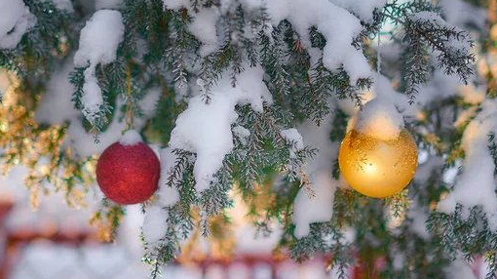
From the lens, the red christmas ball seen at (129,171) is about 52 centimeters away.
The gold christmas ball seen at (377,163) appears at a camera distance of 49 centimeters.
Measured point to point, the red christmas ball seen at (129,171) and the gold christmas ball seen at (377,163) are 24 centimeters apart.
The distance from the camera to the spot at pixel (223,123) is 47 centimeters.
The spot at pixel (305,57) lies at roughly 51 centimeters from the camera.
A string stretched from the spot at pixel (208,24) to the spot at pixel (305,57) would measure 10 centimeters.
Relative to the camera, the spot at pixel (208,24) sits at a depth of 47 centimeters.
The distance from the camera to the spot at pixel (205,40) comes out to 47 centimeters.
